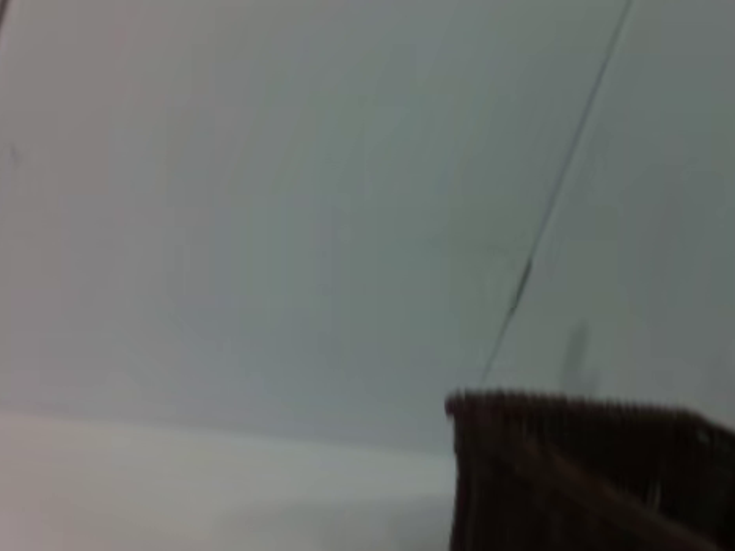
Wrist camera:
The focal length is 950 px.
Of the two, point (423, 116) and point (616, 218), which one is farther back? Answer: The more distant is point (616, 218).
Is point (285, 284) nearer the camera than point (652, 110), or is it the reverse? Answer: Should be point (285, 284).
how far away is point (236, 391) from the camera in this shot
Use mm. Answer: 623 mm from the camera.
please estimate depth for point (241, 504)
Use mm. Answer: The camera is 567 mm from point (241, 504).
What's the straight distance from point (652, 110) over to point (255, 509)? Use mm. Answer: Roughly 412 mm in a straight line.
